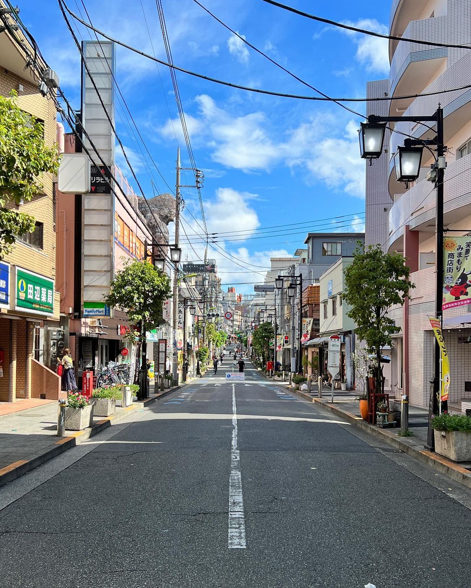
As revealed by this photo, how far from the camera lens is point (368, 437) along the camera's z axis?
45.0 ft

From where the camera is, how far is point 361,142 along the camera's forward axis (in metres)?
11.3

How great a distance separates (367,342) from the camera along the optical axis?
54.2 feet

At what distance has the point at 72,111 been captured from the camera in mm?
11830

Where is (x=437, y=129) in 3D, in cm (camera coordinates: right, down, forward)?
(421, -342, 1155)

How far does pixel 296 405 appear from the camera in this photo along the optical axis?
76.2ft

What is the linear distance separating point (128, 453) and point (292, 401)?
15619mm

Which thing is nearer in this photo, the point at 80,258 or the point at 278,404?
the point at 278,404

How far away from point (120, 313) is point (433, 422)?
25668 millimetres

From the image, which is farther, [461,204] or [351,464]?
[461,204]

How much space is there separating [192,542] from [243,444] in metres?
5.98

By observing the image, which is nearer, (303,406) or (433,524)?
(433,524)

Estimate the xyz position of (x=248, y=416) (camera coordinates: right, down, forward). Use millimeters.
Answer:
(396, 3802, 17286)

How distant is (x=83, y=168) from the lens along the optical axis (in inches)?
587

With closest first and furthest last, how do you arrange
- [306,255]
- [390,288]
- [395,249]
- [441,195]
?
[441,195], [390,288], [395,249], [306,255]

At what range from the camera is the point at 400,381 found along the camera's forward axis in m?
24.7

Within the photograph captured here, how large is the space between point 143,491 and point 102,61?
26633 mm

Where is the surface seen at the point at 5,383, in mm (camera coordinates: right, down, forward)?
(-8065, 3133, 19485)

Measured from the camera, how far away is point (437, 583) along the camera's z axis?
463cm

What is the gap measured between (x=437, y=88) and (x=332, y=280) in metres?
22.3

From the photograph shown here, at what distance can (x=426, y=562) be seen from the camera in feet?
16.7

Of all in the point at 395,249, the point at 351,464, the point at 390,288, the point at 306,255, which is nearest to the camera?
the point at 351,464

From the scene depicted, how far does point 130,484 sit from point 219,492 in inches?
54.1
